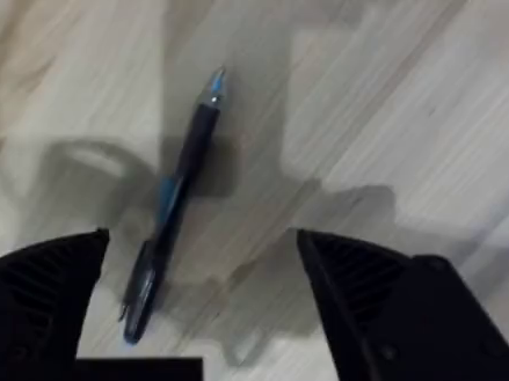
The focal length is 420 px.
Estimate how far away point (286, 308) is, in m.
0.23
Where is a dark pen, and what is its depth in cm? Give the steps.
Position in the image: (154, 254)
Edges: (124, 338), (220, 69)
Size in the image = √((220 − 124)² + (338 − 69)²) = 286 px
Real size ≈ 14.8 cm
Distance from the camera = focal length × real size ÷ size in the image = 420 × 14.8 ÷ 286 = 21.7 cm
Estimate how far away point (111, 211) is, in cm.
21.5
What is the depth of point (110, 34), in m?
0.19
